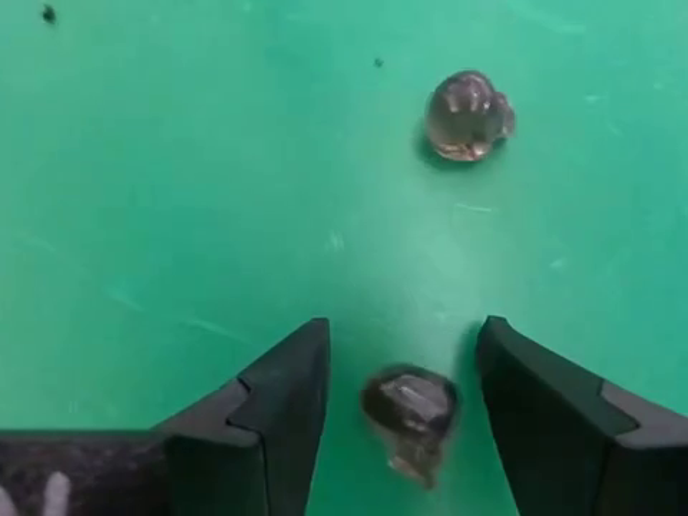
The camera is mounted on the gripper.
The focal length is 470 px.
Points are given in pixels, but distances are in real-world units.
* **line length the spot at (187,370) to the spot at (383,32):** 104 mm
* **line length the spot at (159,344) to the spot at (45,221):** 45 mm
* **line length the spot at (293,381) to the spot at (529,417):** 40 mm
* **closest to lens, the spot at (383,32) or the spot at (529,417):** the spot at (529,417)
